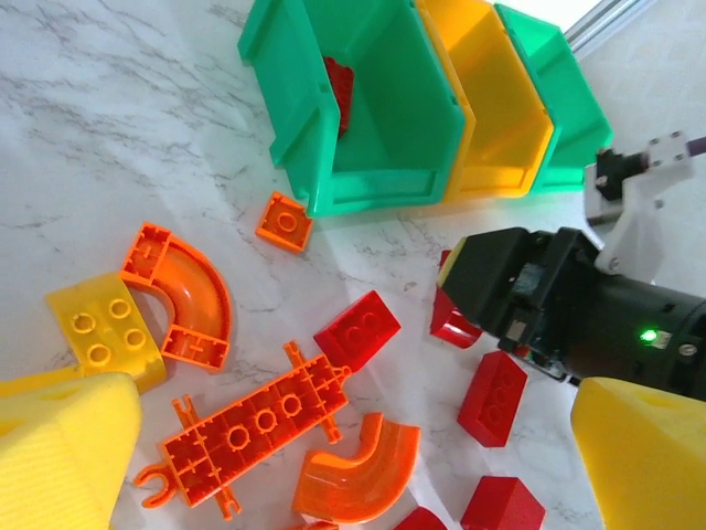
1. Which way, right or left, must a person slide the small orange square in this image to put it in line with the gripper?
Right.
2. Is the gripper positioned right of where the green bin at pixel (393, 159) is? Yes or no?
No.
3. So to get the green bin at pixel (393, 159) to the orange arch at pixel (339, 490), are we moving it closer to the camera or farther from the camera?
Closer.
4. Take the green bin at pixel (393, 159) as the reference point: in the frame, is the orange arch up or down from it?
Down.
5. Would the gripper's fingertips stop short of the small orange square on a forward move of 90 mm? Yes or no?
Yes.
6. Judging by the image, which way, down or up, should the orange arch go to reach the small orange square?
Up.
